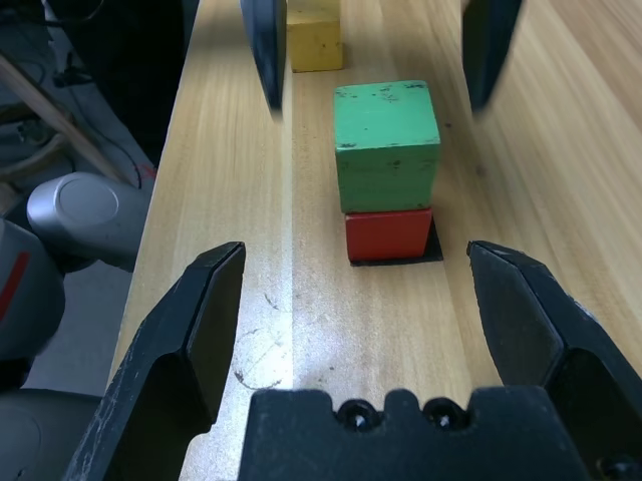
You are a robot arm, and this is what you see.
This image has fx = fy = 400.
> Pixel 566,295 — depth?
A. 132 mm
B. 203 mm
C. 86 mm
C
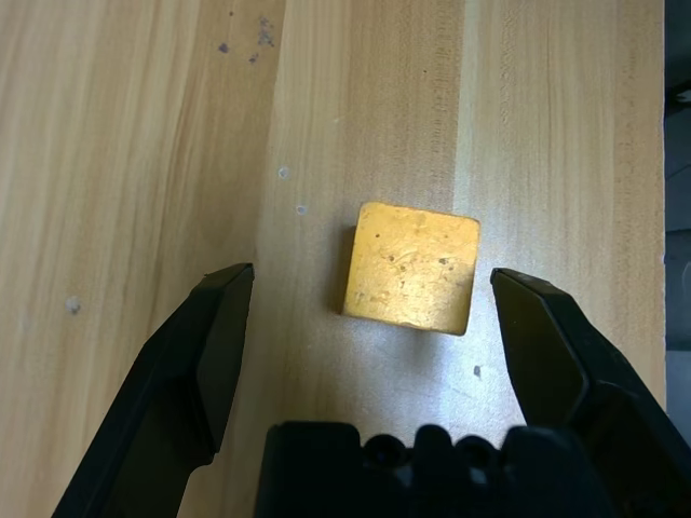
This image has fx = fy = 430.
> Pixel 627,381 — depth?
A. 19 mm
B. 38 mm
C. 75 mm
C
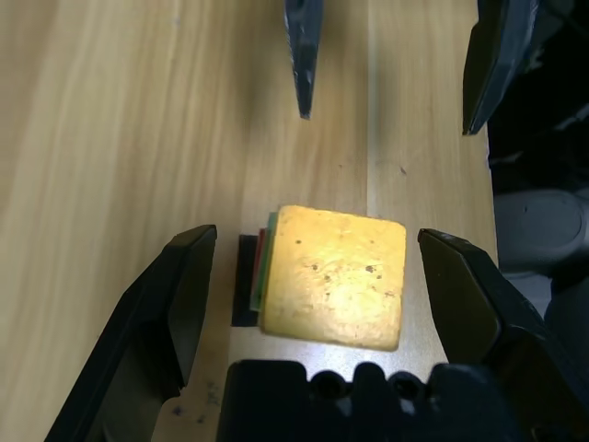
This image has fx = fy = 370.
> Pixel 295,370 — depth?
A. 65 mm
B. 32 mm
A
